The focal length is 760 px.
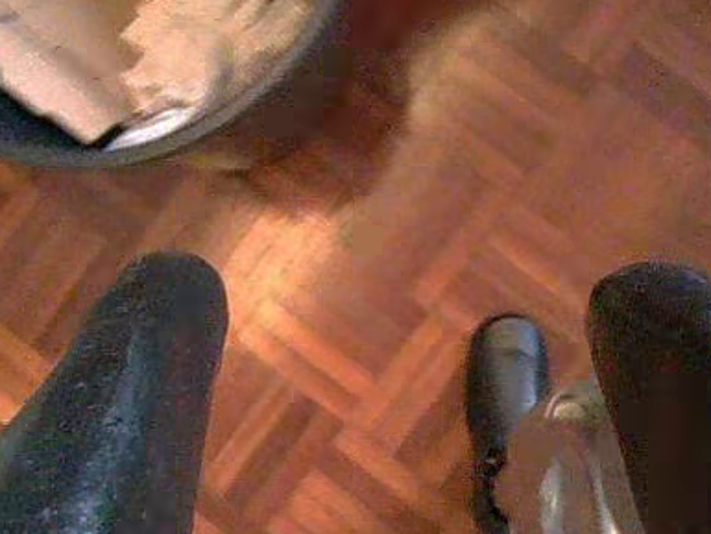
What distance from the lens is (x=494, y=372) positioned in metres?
0.586

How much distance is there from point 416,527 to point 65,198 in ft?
1.374

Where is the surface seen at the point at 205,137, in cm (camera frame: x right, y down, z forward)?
(-7.9, -6.7, 39.1)

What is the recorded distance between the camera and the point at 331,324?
64.2cm

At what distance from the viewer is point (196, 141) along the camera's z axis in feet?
1.287

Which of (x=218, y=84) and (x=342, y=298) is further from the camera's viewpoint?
(x=342, y=298)

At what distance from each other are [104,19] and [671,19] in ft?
1.508

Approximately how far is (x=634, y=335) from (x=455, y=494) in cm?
57.5

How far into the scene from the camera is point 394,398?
0.638m

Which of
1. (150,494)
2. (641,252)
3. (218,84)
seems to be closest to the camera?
(150,494)

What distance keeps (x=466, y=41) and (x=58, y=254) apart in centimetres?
40.1

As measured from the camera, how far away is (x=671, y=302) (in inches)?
3.42

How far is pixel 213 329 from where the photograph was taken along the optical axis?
0.092 meters

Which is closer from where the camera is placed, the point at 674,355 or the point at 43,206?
the point at 674,355

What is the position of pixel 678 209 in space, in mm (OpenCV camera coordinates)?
(274, -48, 628)

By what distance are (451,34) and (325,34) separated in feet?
0.889

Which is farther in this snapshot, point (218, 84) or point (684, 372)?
point (218, 84)

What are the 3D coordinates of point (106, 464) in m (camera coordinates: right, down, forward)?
(-0.020, 0.016, 0.060)

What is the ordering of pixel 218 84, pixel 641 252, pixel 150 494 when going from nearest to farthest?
pixel 150 494 < pixel 218 84 < pixel 641 252

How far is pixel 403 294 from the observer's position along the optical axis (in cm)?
63.9

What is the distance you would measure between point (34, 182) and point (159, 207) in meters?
0.117

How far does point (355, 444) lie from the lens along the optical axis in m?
0.639

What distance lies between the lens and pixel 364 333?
641 millimetres
